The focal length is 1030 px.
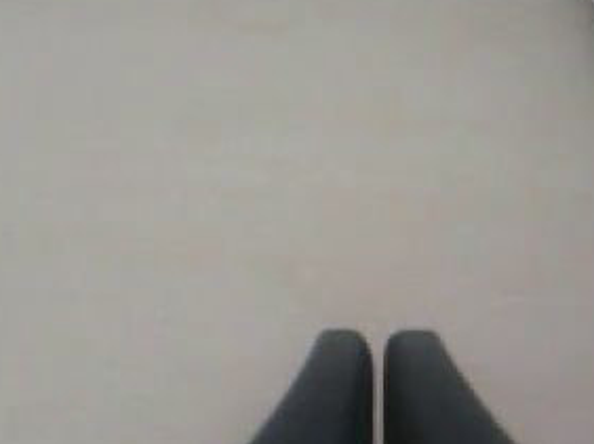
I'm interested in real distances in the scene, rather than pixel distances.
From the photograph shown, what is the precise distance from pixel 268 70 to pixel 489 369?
250 mm

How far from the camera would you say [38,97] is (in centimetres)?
55.7

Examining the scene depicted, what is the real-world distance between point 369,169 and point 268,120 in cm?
6.7

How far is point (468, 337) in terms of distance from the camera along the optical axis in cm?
40.6

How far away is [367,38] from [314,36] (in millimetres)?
31

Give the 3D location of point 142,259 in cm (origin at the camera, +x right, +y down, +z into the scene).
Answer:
(-6.5, 1.6, 45.0)

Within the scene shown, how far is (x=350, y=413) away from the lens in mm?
93

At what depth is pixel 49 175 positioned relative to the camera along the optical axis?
50.1 centimetres

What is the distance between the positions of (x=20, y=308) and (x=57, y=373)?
0.141 ft

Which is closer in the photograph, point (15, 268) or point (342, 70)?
point (15, 268)

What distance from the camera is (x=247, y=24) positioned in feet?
2.045

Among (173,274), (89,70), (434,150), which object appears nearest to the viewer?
(173,274)

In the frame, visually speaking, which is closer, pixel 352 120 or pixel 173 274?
pixel 173 274

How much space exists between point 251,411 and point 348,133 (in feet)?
0.624

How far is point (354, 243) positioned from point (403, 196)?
41 millimetres

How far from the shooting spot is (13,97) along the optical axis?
21.96 inches

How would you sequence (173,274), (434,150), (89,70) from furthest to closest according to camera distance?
(89,70)
(434,150)
(173,274)

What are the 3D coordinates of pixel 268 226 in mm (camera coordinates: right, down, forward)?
(-13, 2, 466)

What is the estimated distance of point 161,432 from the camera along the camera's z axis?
37.4 centimetres

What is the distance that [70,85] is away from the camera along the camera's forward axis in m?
0.569

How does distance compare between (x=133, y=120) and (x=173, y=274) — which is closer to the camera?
(x=173, y=274)

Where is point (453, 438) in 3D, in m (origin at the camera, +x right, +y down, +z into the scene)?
(0.013, 0.018, 0.087)

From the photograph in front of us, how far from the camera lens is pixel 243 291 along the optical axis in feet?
1.414
